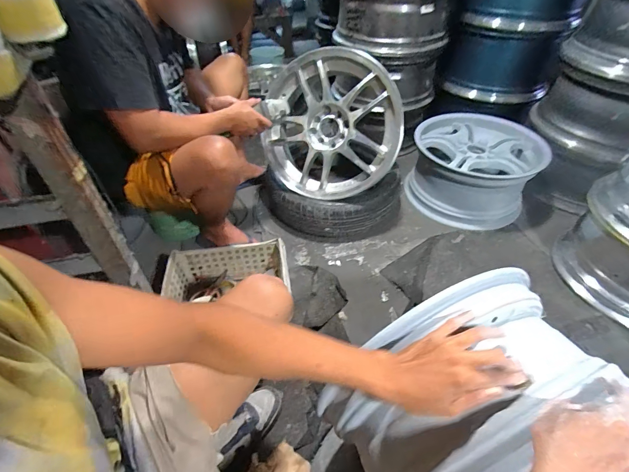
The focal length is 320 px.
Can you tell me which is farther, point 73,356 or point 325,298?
point 325,298

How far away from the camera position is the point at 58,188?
0.57m

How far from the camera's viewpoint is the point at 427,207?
1.24 m

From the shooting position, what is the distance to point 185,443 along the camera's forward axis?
0.45 meters

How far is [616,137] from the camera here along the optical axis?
3.505 ft

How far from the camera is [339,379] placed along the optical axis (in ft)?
1.25

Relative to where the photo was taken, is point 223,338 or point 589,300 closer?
point 223,338

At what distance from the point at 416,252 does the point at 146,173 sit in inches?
33.76

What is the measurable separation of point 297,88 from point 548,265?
101.9cm

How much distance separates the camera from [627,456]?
292mm

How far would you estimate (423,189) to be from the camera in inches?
47.65

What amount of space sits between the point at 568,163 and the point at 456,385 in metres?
1.26

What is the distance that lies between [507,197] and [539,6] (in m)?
0.76

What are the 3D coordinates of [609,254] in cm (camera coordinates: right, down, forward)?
(88.1, 5.5, 96.2)

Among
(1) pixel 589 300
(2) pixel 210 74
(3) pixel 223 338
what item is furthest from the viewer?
(2) pixel 210 74

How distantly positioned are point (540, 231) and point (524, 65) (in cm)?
75.5

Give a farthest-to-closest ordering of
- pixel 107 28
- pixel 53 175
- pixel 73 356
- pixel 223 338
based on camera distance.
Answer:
pixel 107 28
pixel 53 175
pixel 223 338
pixel 73 356

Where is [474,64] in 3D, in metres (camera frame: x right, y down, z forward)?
(0.717, -0.765, 1.440)

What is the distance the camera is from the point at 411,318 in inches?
17.64

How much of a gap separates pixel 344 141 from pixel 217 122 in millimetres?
400

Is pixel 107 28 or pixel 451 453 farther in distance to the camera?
pixel 107 28

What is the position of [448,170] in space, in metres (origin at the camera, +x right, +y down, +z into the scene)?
(0.465, -0.228, 1.114)

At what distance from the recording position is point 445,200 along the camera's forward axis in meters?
1.19
